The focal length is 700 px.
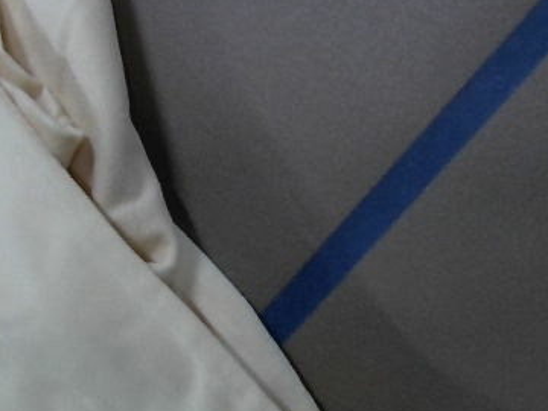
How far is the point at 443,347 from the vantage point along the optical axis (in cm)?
16.7

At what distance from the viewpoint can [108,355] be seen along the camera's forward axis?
17.8 cm

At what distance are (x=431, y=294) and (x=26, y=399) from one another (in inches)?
4.45

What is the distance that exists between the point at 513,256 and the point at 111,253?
0.319 ft

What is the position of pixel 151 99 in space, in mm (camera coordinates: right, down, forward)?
(-36, -31, 206)

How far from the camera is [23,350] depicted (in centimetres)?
19.0

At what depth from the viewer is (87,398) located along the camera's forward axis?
184mm

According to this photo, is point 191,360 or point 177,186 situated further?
point 177,186

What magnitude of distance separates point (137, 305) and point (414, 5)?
10.2cm

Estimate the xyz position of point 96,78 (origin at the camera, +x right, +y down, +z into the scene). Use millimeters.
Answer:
(-47, -33, 187)

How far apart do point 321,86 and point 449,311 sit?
67 millimetres

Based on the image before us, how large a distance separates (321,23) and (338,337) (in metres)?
0.082

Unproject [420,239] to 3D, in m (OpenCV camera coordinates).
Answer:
(0.036, 0.008, 0.171)

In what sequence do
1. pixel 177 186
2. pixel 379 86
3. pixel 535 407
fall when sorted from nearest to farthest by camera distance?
pixel 535 407
pixel 379 86
pixel 177 186

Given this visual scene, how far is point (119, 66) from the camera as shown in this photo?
193 millimetres

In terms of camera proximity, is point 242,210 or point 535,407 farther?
point 242,210

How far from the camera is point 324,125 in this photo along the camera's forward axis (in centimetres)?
18.4

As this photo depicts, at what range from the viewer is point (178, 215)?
19.9 cm

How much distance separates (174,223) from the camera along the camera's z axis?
199 mm

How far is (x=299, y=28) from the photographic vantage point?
0.623 ft

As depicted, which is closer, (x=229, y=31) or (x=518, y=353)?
(x=518, y=353)

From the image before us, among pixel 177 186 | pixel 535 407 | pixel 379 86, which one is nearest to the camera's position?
pixel 535 407

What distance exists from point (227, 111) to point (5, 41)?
7.1 cm
